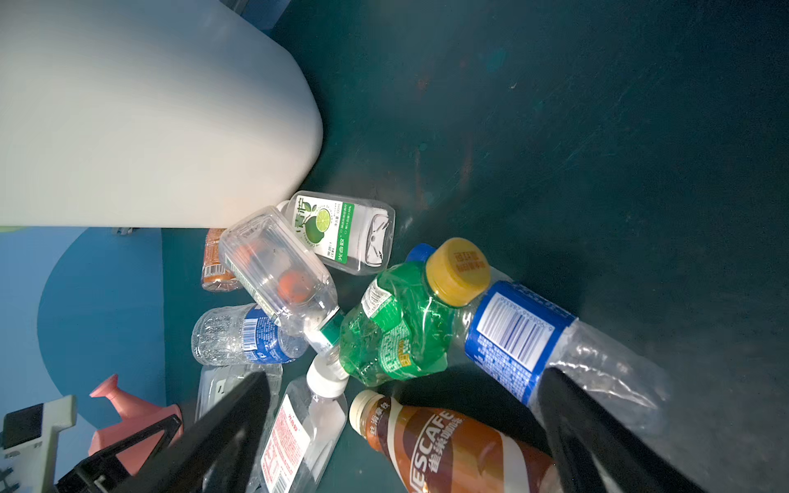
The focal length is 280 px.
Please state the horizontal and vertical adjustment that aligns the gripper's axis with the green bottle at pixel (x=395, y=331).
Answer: 0.1 centimeters right, 5.5 centimeters down.
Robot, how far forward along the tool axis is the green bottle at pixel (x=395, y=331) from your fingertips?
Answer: 7.6 centimeters.
